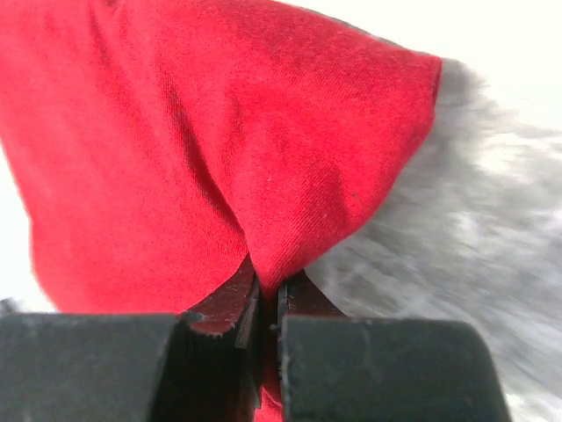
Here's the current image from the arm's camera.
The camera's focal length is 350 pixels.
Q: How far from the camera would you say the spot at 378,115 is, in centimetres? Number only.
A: 9.9
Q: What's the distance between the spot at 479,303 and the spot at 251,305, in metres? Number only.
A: 0.078
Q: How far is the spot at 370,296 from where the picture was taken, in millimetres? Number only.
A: 137
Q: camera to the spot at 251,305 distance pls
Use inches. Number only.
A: 3.3
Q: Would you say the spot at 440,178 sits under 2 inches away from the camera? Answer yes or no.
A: no
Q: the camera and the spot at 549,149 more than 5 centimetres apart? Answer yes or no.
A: yes
